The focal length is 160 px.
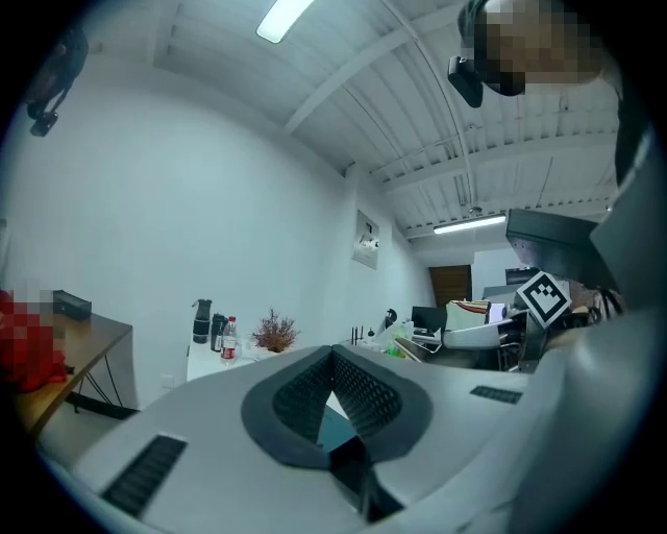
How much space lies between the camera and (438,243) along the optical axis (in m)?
3.813

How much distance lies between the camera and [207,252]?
3.146 feet

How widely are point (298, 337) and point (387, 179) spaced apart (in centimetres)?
266.1

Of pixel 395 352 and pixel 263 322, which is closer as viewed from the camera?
pixel 263 322

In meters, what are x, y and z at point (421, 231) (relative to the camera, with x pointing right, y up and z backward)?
(2.170, 0.815, -3.625)

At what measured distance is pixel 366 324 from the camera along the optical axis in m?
1.848

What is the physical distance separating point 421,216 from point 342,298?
288.3cm

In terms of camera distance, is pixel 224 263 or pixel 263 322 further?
pixel 224 263

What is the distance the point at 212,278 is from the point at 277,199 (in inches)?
36.18

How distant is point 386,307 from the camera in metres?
2.233

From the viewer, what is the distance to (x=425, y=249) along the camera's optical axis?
4016 millimetres

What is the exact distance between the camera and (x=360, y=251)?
184.7 cm

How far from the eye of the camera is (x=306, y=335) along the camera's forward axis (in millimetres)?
1481

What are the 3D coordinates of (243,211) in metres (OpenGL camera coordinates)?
(-0.764, 0.437, -1.172)

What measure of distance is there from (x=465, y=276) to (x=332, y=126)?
6351 mm

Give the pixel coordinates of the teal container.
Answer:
(336,425)

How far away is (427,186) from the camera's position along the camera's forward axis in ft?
7.649

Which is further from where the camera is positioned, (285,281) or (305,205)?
(305,205)
